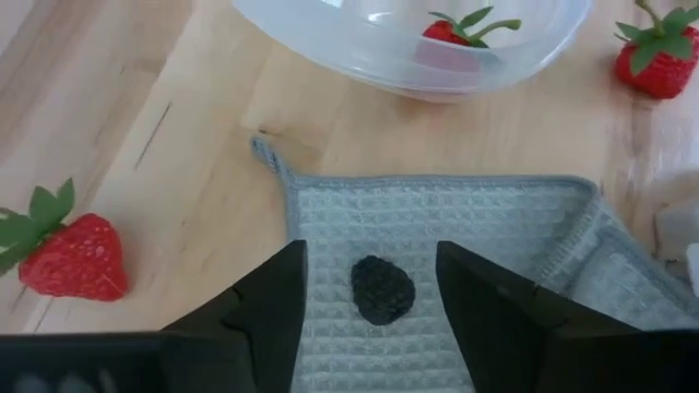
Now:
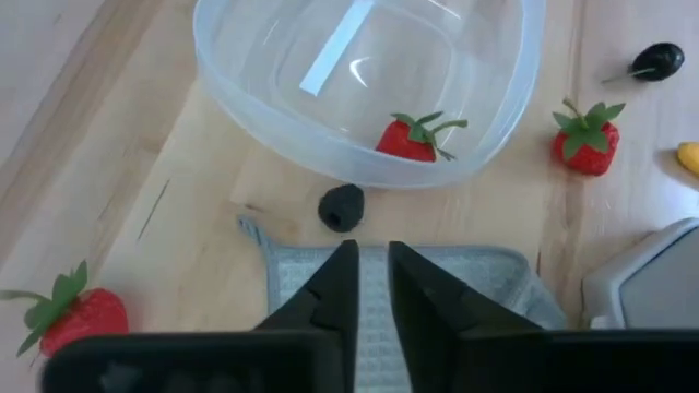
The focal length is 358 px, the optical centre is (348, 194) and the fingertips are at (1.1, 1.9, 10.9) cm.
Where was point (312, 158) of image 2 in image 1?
[348, 58]
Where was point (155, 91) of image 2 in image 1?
[155, 5]
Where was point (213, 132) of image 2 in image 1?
[221, 49]
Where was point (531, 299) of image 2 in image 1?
[603, 227]
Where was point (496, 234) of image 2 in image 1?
[551, 163]
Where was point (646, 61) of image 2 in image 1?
out of view
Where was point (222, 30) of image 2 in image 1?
out of view
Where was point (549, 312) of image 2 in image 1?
[625, 243]
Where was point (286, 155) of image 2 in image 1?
[315, 59]
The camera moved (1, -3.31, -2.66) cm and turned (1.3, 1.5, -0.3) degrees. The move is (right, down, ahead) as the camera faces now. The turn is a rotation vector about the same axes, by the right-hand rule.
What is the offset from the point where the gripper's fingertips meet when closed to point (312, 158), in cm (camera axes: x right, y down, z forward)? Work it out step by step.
Match in image 1: (348, 58)
Lens distortion: small
Corrected for the turn = (348, 58) rotated by (-1.3, -1.5, 0.3) degrees = (339, 67)
Shift in y = 67 - 158 = -91 px
Pixels from centre = 67 - 194 = -127 px
Depth = (focal length * move down - pixels from centre * move ahead) / shift = (358 * (-3.31) - (-127) * (-2.66)) / (-91) = (-1184.98 - 337.82) / (-91) = -1522.8 / (-91) = 16.7 cm
Right of the camera = (x - centre x) * depth / focal length = (312 - 348) * 16.7 / 358 = -1.7 cm
Down from the camera = (y - centre y) * depth / focal length = (158 - 194) * 16.7 / 358 = -1.7 cm
Offset = (right, down, depth) - fingertips = (-1.7, -1.7, 16.7) - (1.1, 1.9, 10.9) = (-2.8, -3.6, 5.8) cm
Between the fingers? no
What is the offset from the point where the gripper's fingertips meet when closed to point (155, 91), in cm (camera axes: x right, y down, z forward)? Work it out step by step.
Match in image 1: (155, 5)
Lens distortion: small
Corrected for the turn = (155, 5) rotated by (-1.3, -1.5, 0.3) degrees = (146, 12)
Shift in y = 12 - 91 = -79 px
Pixels from centre = 12 - 194 = -182 px
Depth = (focal length * move down - pixels from centre * move ahead) / shift = (358 * (-3.31) - (-182) * (-2.66)) / (-79) = (-1184.98 - 484.12) / (-79) = -1669.1 / (-79) = 21.1 cm
Right of the camera = (x - centre x) * depth / focal length = (155 - 348) * 21.1 / 358 = -11.4 cm
Down from the camera = (y - centre y) * depth / focal length = (91 - 194) * 21.1 / 358 = -6.1 cm
Offset = (right, down, depth) - fingertips = (-11.4, -6.1, 21.1) - (1.1, 1.9, 10.9) = (-12.5, -8.0, 10.2) cm
Between the fingers? no
